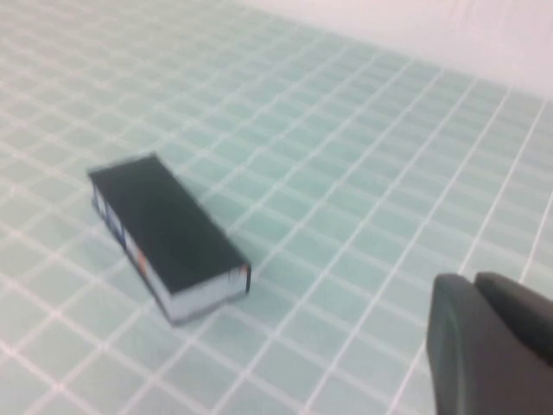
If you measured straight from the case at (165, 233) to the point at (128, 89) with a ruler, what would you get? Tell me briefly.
Around 37.0 centimetres.
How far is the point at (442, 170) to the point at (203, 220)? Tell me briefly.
approx 31.8 centimetres
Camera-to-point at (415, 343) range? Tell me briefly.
Estimated at 42.6 centimetres.
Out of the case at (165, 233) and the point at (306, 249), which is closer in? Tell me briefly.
The case at (165, 233) is nearer.
